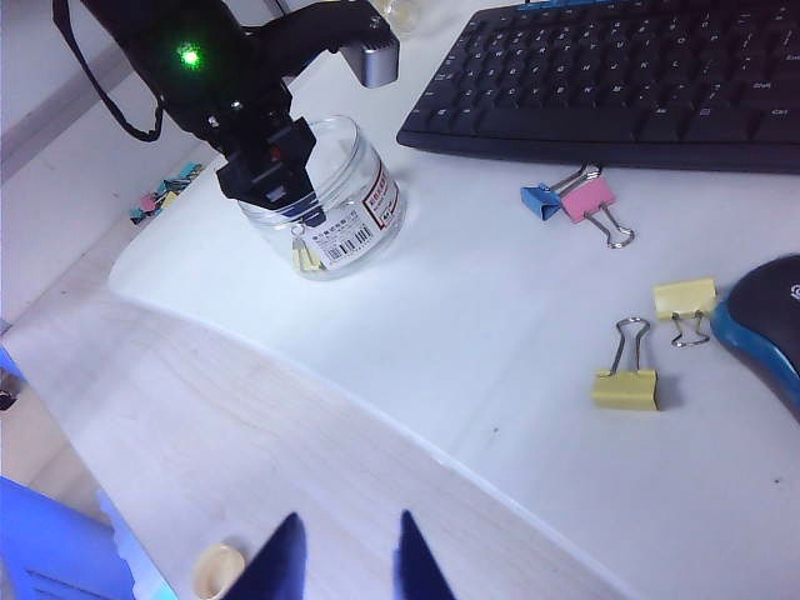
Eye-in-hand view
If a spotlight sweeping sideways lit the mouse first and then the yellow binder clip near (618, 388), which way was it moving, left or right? left
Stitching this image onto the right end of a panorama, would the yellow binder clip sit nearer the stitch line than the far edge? no
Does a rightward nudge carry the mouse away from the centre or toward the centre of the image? away from the centre
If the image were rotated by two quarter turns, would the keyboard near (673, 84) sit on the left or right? left
